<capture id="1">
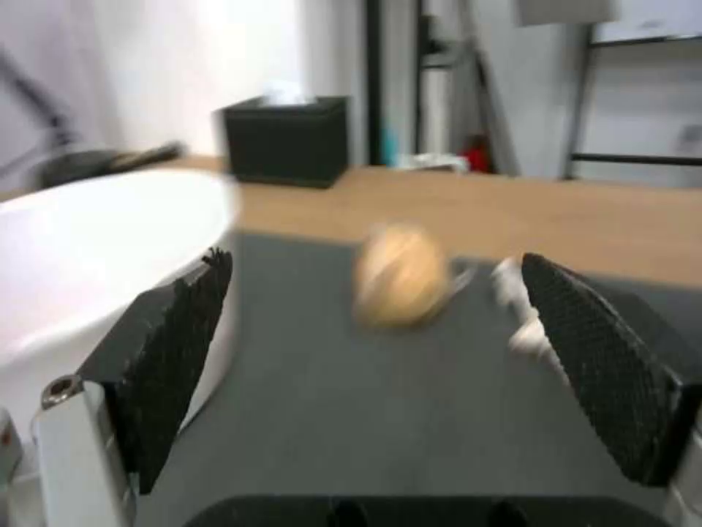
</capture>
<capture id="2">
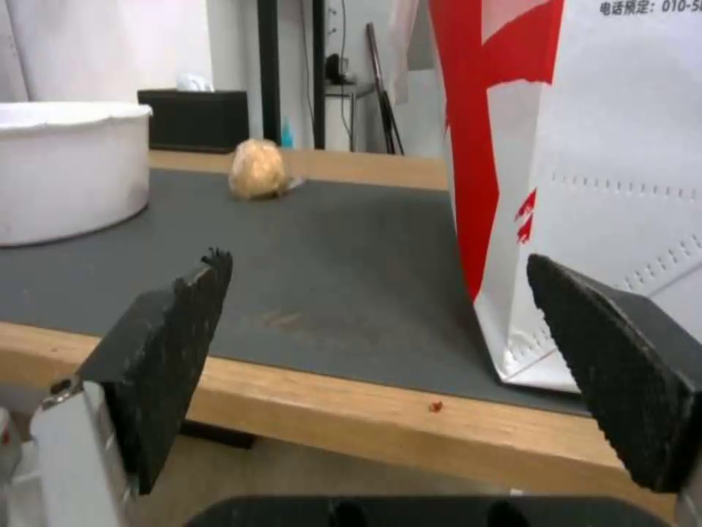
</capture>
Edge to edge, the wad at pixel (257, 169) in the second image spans 8.1 cm.
